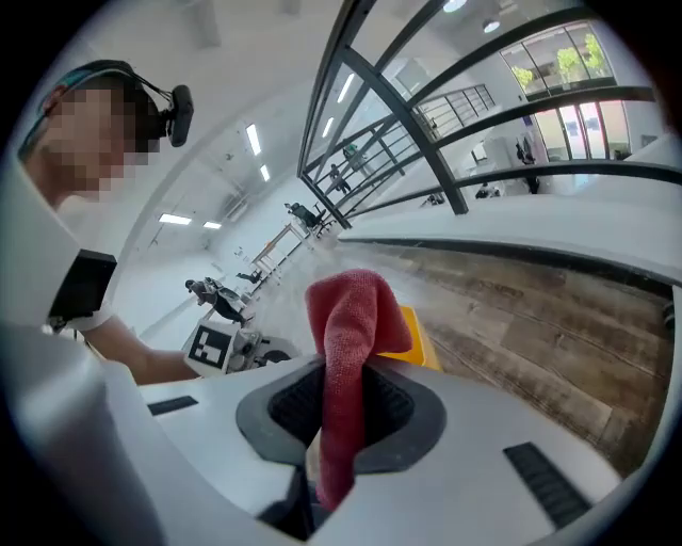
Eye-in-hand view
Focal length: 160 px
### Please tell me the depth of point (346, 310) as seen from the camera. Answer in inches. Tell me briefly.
From where the picture was taken, point (346, 310) is about 3.7 inches away.

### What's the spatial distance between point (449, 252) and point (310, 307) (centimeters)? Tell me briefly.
A straight line from point (449, 252) to point (310, 307) would be 75.6 centimeters long.

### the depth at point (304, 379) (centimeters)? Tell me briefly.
Seen from the camera, point (304, 379) lies at a depth of 7.1 centimeters.

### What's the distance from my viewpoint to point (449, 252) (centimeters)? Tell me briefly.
Point (449, 252) has a depth from the camera of 65.9 centimeters.

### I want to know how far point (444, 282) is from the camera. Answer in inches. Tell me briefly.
In camera coordinates, point (444, 282) has a depth of 22.6 inches.

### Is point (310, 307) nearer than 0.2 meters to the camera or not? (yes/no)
yes

